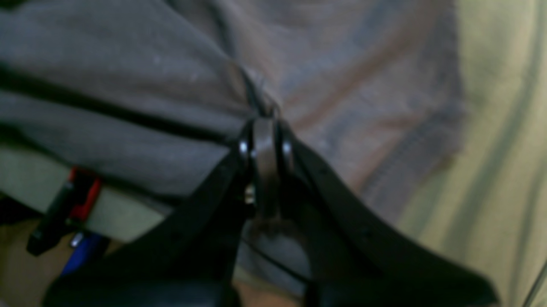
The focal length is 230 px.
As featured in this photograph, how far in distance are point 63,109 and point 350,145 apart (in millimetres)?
165

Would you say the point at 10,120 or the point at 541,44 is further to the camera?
the point at 541,44

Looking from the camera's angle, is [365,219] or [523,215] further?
[523,215]

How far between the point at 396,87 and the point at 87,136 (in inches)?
7.44

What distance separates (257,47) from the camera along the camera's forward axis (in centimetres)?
13.5

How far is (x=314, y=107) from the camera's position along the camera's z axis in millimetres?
138

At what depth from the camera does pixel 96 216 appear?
14.3 cm

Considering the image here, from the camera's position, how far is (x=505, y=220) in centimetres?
17.1

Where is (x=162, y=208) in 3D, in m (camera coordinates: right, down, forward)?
(-0.068, 0.033, 0.142)

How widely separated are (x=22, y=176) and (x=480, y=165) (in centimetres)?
30.6

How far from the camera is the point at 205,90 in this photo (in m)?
0.130

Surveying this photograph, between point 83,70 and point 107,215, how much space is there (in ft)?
0.279

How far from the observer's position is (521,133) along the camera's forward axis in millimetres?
164

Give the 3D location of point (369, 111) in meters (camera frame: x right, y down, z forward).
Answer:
(0.058, -0.026, 0.143)

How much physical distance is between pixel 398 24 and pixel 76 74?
0.625 ft

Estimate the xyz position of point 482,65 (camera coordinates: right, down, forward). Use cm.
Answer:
(14.1, -6.0, 15.7)

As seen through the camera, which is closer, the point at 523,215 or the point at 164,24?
the point at 164,24

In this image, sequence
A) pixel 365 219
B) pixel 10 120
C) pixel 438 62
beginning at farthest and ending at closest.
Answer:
pixel 438 62, pixel 10 120, pixel 365 219

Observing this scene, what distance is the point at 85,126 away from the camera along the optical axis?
5.10 inches

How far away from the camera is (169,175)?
0.133 meters

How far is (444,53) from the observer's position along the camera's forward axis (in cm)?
15.6

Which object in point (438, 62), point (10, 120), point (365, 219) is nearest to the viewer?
point (365, 219)

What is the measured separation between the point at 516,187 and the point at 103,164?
276 millimetres
